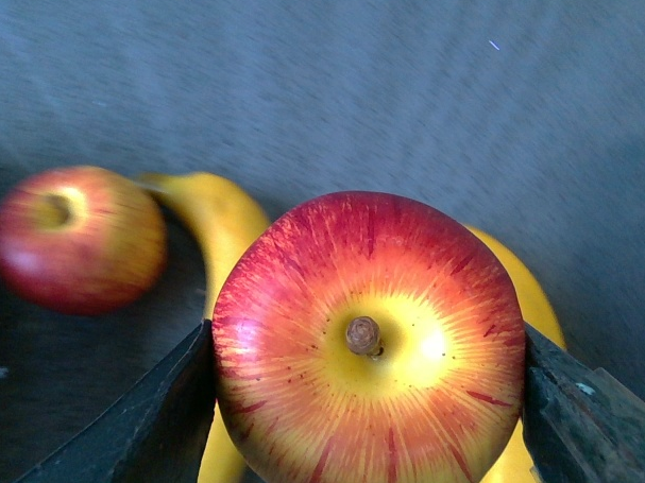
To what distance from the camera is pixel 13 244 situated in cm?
18.2

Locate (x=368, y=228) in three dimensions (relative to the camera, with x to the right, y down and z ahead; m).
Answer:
(0.009, -0.003, 0.083)

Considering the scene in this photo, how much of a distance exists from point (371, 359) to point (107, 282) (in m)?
0.16

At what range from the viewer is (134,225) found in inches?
8.08

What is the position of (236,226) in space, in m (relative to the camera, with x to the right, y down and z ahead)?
(-0.043, -0.007, 0.213)

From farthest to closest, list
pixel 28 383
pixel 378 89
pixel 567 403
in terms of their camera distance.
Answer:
pixel 378 89 → pixel 28 383 → pixel 567 403

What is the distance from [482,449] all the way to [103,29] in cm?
39.9

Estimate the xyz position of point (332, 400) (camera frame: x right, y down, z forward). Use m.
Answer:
(0.002, 0.029, 0.077)

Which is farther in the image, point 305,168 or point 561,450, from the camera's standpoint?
point 305,168

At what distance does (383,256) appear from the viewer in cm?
8.2

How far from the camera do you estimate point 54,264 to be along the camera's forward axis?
184 millimetres

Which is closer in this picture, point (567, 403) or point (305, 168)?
point (567, 403)

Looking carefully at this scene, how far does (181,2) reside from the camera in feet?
1.19

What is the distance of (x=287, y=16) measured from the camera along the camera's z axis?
0.37m

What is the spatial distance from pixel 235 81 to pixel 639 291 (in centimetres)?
31.8

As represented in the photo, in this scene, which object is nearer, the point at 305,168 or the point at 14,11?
the point at 305,168

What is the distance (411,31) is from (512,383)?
360mm

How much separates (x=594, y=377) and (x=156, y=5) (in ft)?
1.35

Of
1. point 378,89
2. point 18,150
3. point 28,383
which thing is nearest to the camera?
point 28,383

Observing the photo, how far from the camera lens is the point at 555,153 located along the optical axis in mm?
321

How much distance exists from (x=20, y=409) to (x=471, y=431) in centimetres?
22.9

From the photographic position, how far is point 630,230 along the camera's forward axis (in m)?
0.29

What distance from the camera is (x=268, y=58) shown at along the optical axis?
341mm
